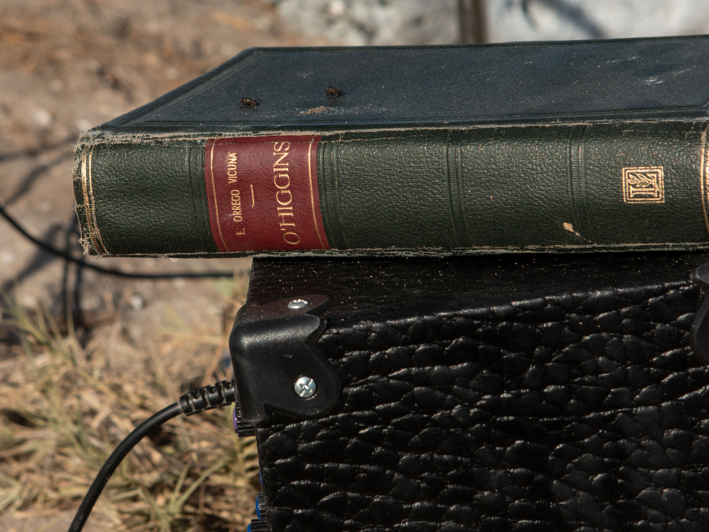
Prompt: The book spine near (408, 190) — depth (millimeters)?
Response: About 466 mm

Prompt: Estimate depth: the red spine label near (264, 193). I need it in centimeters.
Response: About 48.4 cm

